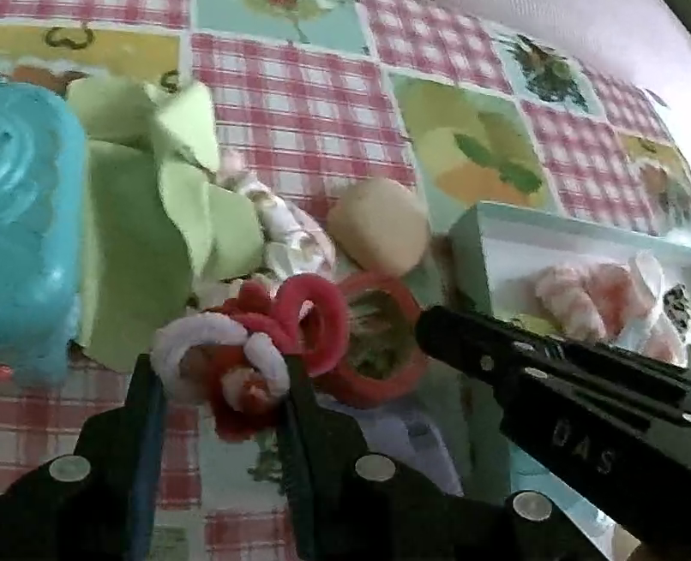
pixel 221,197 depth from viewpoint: 7in
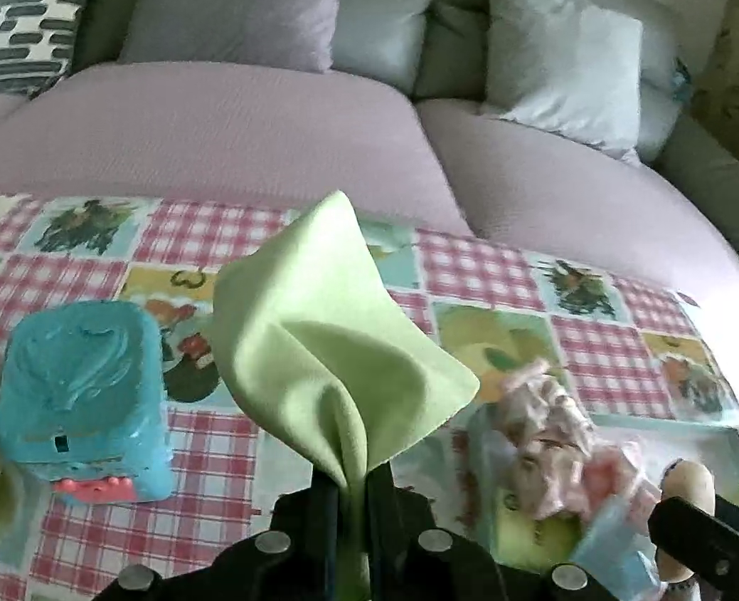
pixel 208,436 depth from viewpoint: 9in
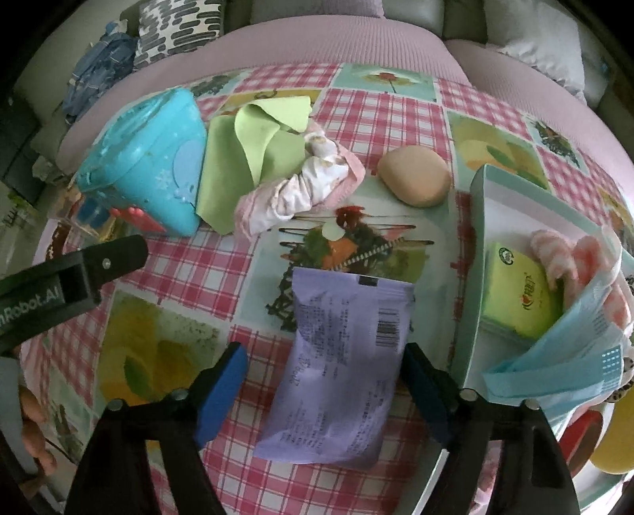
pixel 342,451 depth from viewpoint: 4in
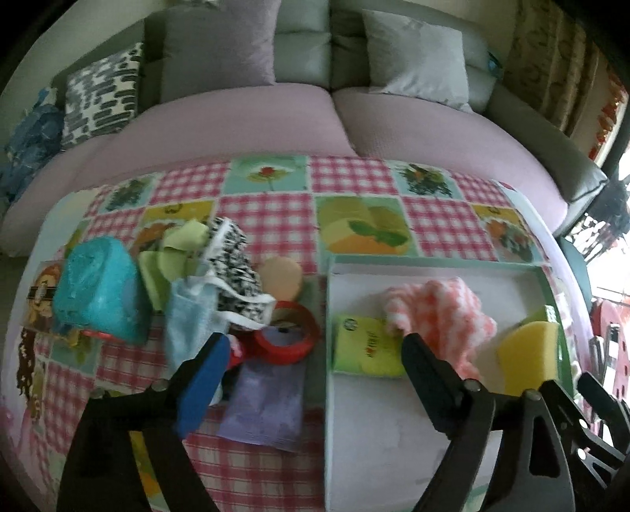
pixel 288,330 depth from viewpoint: 8in
